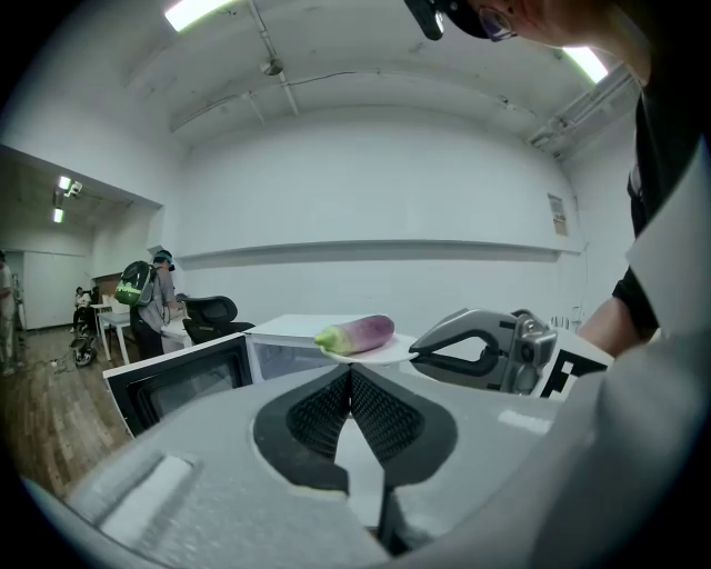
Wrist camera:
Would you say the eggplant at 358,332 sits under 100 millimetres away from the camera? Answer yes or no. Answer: no
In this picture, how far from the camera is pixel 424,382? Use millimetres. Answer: approximately 70 millimetres
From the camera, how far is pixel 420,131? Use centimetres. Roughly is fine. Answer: approximately 136 centimetres
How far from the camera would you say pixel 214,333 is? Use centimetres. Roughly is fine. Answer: approximately 71 centimetres
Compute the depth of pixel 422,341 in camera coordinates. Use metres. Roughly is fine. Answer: approximately 0.17 metres
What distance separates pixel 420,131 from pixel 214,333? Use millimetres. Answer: approximately 2447 millimetres
